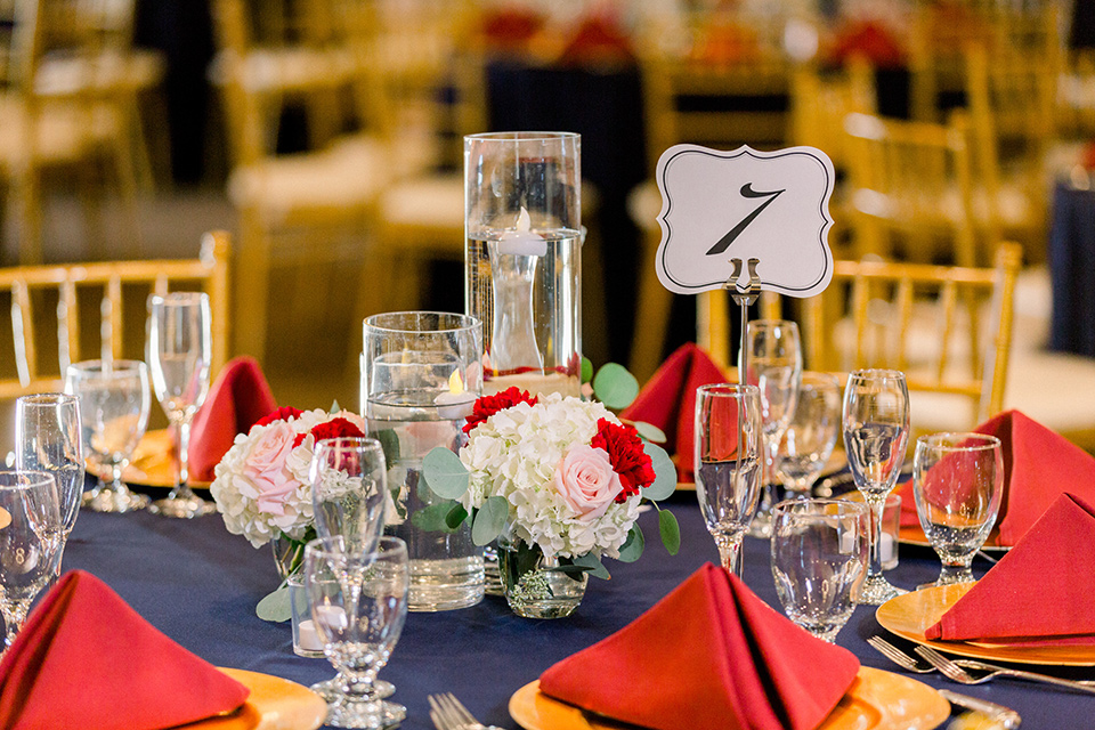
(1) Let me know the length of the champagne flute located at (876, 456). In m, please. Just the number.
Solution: 0.21
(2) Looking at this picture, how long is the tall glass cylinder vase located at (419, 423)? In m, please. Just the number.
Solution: 0.25
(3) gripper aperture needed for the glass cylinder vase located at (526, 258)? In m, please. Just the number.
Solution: 0.10
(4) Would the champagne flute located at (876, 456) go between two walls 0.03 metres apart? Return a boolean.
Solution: False
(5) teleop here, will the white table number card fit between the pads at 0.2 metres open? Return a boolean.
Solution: True
